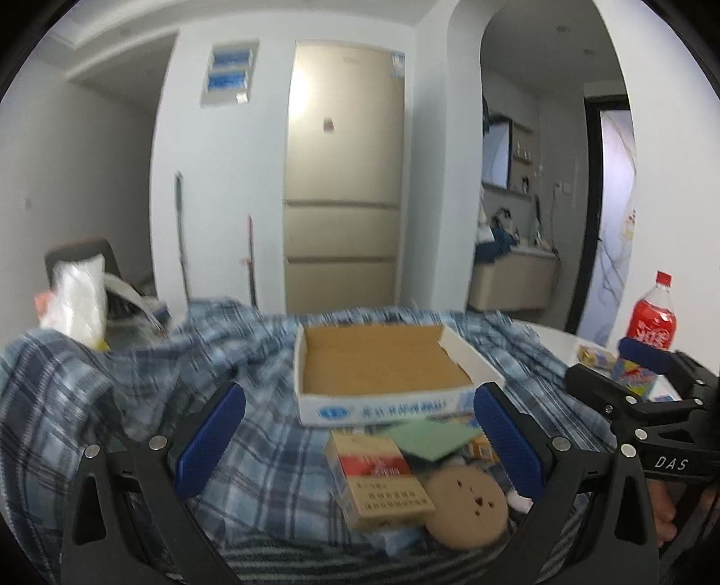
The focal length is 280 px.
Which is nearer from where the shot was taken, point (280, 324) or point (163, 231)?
point (280, 324)

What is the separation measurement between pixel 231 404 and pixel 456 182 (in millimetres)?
1475

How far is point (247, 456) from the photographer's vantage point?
0.205m

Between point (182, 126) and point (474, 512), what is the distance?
201.6 cm

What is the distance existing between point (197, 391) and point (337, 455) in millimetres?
195

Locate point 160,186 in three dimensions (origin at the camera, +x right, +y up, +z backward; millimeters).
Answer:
(-1251, 739, -1288)

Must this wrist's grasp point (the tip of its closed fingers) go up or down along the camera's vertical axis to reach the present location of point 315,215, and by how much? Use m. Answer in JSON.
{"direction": "up", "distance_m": 0.410}

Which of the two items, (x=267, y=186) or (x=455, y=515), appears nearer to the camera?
(x=455, y=515)

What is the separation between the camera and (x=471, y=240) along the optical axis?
141.8cm

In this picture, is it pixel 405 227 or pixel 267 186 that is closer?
pixel 267 186

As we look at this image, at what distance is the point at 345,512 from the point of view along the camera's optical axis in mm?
147

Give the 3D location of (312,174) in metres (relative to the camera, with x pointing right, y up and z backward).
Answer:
(-0.202, 0.543, -1.063)

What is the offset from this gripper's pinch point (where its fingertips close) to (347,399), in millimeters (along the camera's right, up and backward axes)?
(-12, -59, -131)

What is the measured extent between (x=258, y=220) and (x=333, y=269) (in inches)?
26.51

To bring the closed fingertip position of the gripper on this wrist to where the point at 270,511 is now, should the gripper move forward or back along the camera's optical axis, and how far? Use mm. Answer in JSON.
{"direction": "forward", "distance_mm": 36}

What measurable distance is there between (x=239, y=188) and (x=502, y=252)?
5.189 ft

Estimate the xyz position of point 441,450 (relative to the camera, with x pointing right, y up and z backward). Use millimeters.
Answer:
(69, -125, -204)

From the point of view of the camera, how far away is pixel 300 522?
162 mm

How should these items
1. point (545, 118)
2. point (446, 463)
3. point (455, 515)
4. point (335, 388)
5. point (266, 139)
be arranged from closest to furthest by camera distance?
point (455, 515) → point (446, 463) → point (335, 388) → point (266, 139) → point (545, 118)

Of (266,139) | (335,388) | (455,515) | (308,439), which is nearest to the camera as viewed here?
(455,515)

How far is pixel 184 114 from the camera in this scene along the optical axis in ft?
3.809

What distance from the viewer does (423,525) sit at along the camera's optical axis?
154 mm

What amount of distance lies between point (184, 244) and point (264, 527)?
1.749 metres

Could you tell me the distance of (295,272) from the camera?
1.197m

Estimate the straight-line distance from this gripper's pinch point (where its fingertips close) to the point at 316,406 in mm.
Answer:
150

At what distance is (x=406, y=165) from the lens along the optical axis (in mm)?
1625

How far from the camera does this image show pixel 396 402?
275mm
